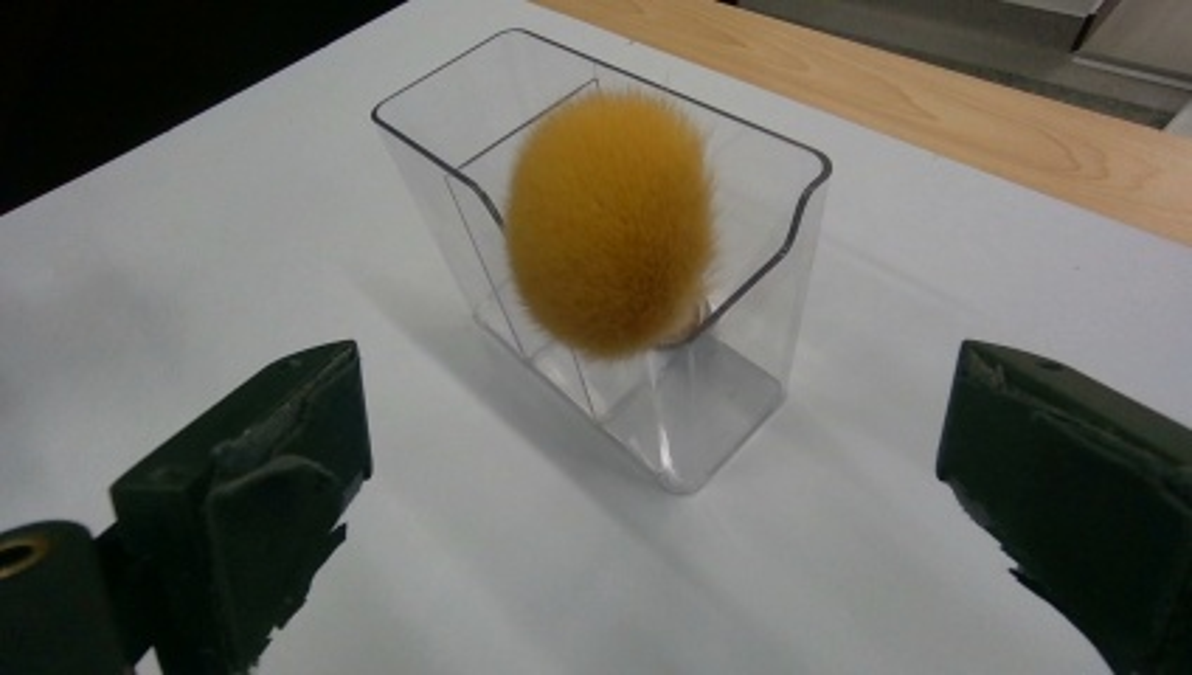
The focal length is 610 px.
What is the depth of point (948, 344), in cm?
22.2
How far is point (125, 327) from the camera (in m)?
0.298
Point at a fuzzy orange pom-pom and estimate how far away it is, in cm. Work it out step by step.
Location: (611, 240)
Edges: (610, 94), (610, 355)
Apparent size = 355 - 94 = 261 px
True size ≈ 3.3 cm
Distance from the camera = focal length * true size / apparent size = 610 * 3.3 / 261 = 7.7 cm
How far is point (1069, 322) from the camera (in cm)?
22.1
